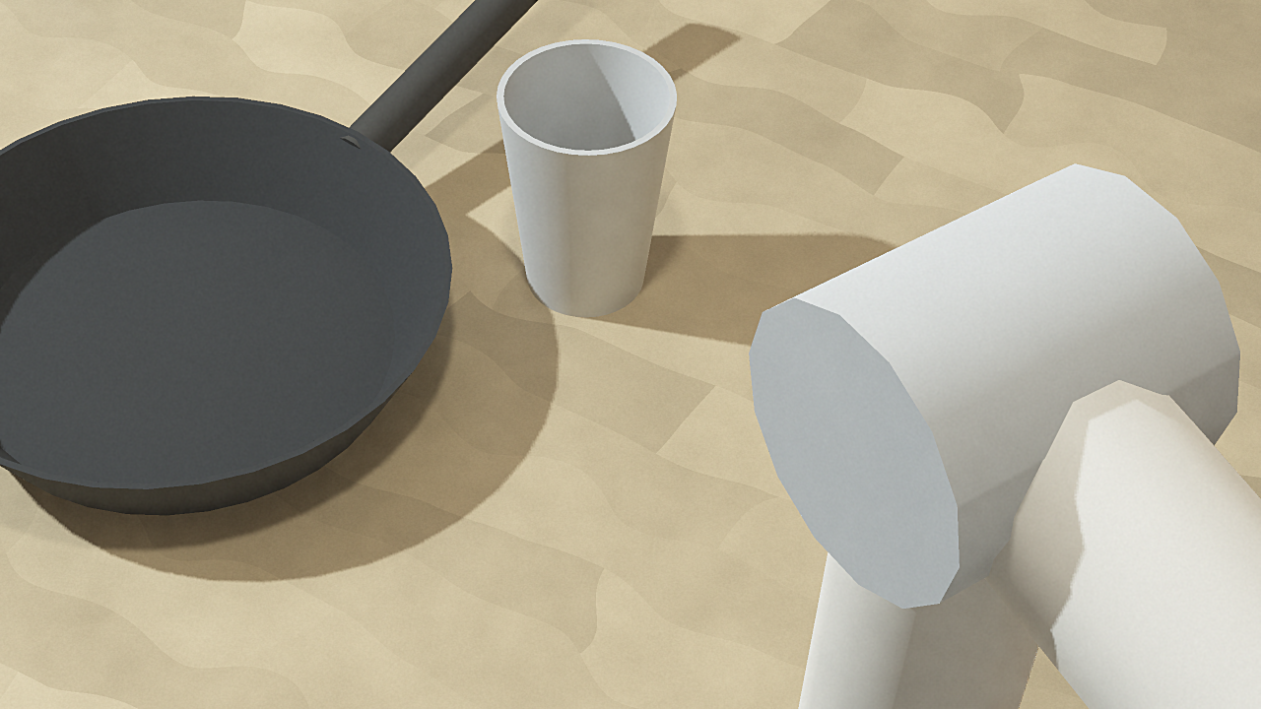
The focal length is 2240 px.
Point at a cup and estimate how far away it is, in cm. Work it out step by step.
Location: (586, 192)
Edges: (577, 41), (622, 308)
Size in pixels = sqrt((622 - 577)^2 + (308 - 41)^2) = 271 px
Physical size: about 12.2 cm
Depth = focal length * physical size / size in pixels = 2240 * 12.2 / 271 = 100.8 cm
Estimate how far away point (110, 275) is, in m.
1.02
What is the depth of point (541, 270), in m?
1.00
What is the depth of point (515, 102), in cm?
97.3
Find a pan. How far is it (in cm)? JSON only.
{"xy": [218, 287], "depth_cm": 101.5}
